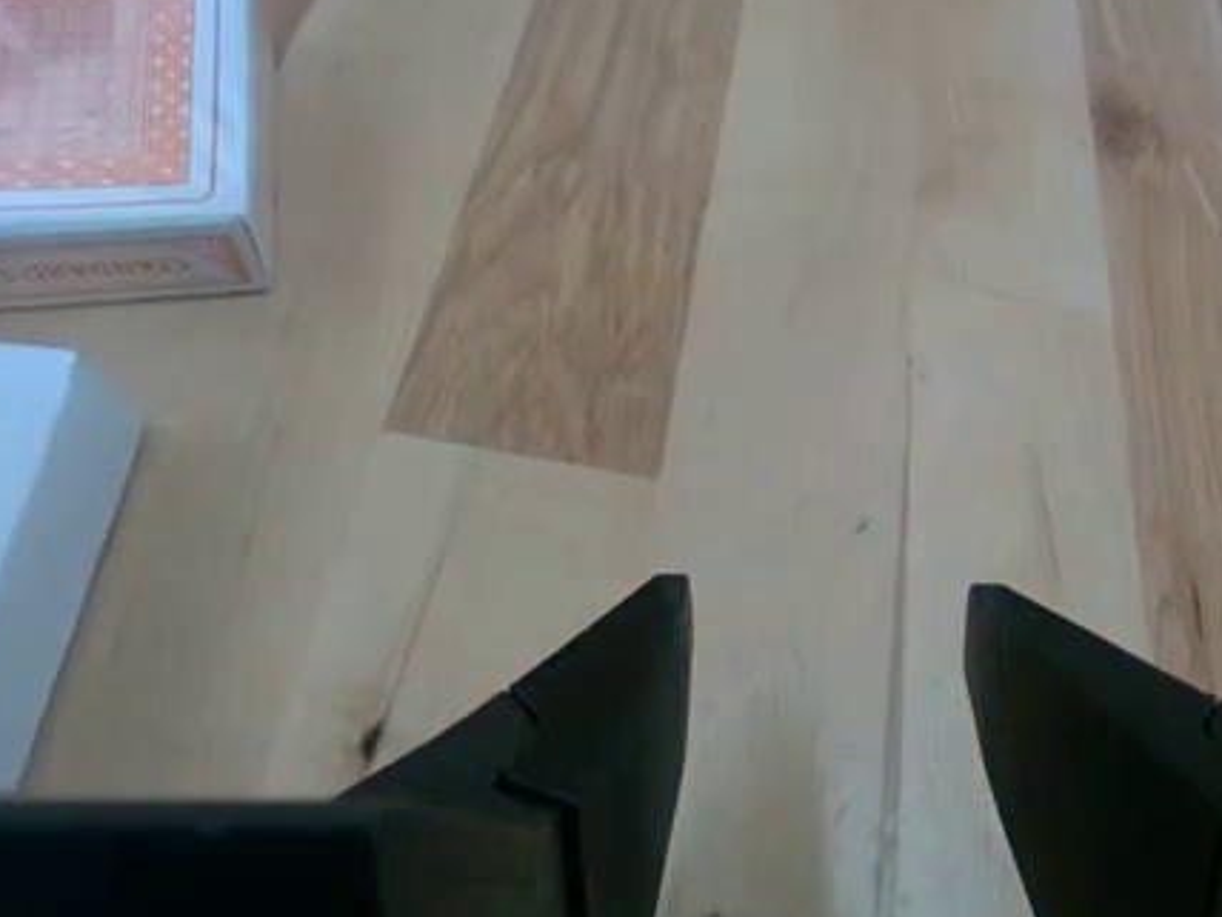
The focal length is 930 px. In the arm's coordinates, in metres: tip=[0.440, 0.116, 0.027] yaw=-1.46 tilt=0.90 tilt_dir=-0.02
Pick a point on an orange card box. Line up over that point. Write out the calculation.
Orange card box: at (29, 112)
Spot straight below the gripper: (771, 708)
Error right in the image ≈ -0.125 m
Error up in the image ≈ 0.083 m
Image right, in the arm's axes = (cos(yaw), sin(yaw)) = (cos(-1.46), sin(-1.46)) = (0.111, -0.994)
Image up, in the arm's axes = (-sin(yaw), cos(yaw)) = (0.994, 0.111)
Move = error right × image right + error up × image up = -0.125 × (0.111, -0.994) + 0.083 × (0.994, 0.111) = (0.069, 0.133) m
Goal = tip + move = (0.440, 0.116) + (0.069, 0.133) = (0.509, 0.249) m
Distance to move = √(0.069² + 0.133²) = 0.150 m
Lined up already (within 0.02 m)? 0.150 ≥ 0.02, so no
